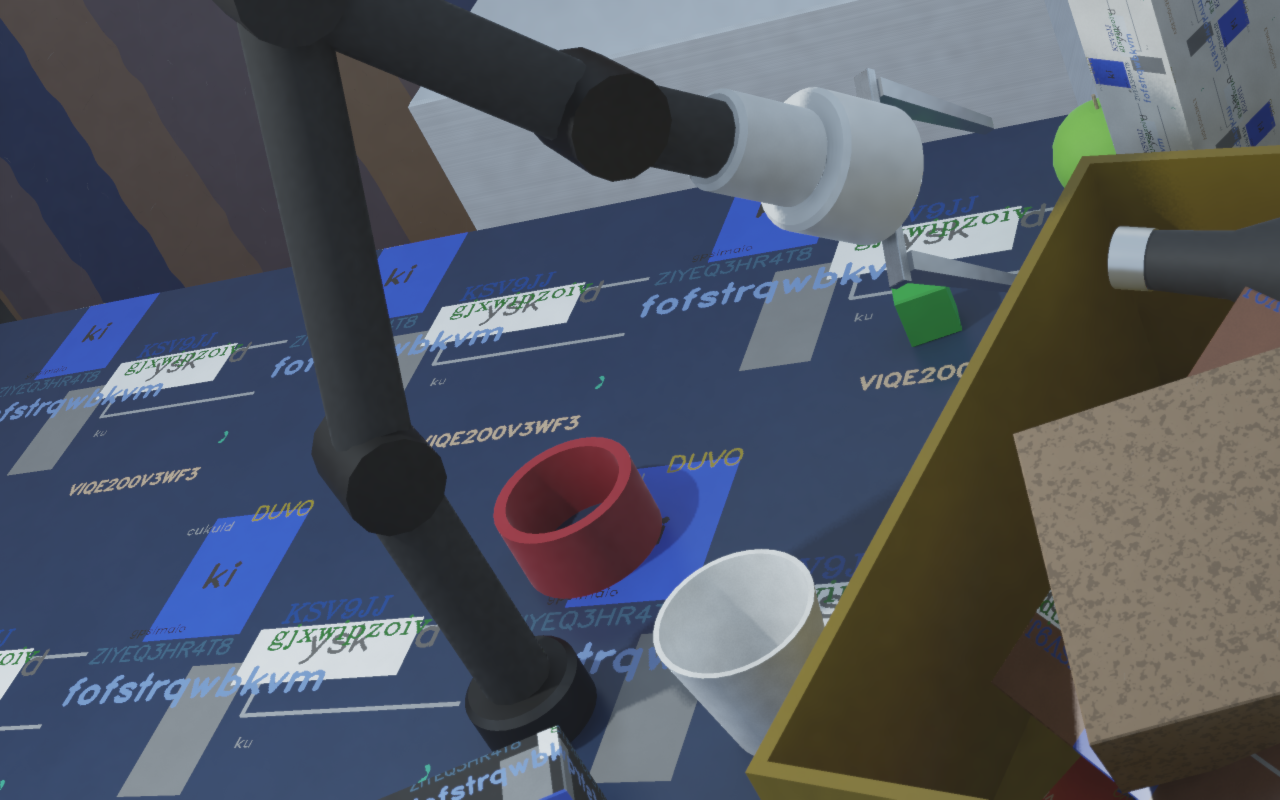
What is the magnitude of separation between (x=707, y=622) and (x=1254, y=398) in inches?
13.23

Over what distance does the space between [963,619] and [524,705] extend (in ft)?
0.907

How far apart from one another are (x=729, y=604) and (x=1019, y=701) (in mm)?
209

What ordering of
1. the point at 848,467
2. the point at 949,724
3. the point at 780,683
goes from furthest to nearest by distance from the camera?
the point at 848,467
the point at 780,683
the point at 949,724

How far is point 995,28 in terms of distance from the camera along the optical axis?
6.797ft

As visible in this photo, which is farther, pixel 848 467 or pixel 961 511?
pixel 848 467

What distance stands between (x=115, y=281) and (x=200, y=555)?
6.638 feet

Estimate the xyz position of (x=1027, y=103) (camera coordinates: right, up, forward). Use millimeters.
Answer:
(441, 337, 2125)

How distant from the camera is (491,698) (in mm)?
1027

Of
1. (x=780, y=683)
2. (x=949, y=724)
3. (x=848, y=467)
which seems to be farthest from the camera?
(x=848, y=467)

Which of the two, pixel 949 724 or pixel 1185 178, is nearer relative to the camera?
pixel 949 724

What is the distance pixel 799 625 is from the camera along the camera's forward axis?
0.913 metres

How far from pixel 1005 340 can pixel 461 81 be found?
28.1 cm

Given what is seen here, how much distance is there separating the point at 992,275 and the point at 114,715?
64.0 centimetres

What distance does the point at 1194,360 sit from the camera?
3.306 feet

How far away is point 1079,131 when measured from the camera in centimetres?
117.4

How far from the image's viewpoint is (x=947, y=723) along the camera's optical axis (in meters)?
0.843

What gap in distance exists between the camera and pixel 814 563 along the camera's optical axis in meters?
1.065

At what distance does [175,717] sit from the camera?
1202 millimetres

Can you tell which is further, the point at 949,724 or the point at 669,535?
the point at 669,535

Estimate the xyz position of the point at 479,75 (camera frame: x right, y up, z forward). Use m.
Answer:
(-0.074, 0.149, 0.860)

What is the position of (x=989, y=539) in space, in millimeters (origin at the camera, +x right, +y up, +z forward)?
(163, -65, 871)

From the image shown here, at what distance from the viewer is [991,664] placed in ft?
2.875
